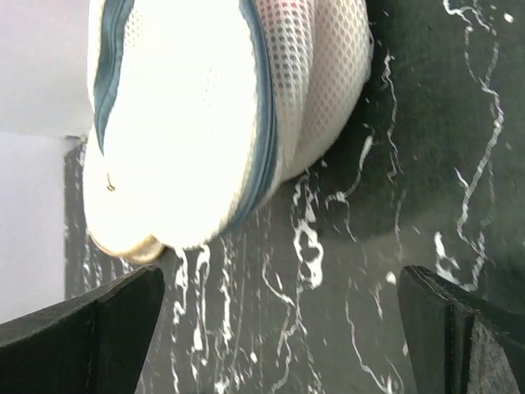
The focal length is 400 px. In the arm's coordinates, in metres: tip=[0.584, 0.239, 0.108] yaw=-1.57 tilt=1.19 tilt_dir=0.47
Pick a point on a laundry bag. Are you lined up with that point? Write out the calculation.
Laundry bag: pixel (224, 111)
Going straight down, the gripper lands at: (407, 270)
Offset right in the picture ~ -0.029 m
Offset up in the picture ~ 0.068 m
Picture right, in the arm's axes = (cos(yaw), sin(yaw)) = (cos(-1.57), sin(-1.57)) = (0.001, -1.000)
Picture up, in the arm's axes = (-sin(yaw), cos(yaw)) = (1.000, 0.001)
Move = offset right * picture right + offset up * picture up = -0.029 * (0.001, -1.000) + 0.068 * (1.000, 0.001) = (0.068, 0.029) m
New position = tip + move = (0.584, 0.239) + (0.068, 0.029) = (0.652, 0.268) m
Distance to move = sqrt(0.068**2 + 0.029**2) = 0.074 m
Lined up (within 0.02 m)? 0.074 >= 0.02, so no
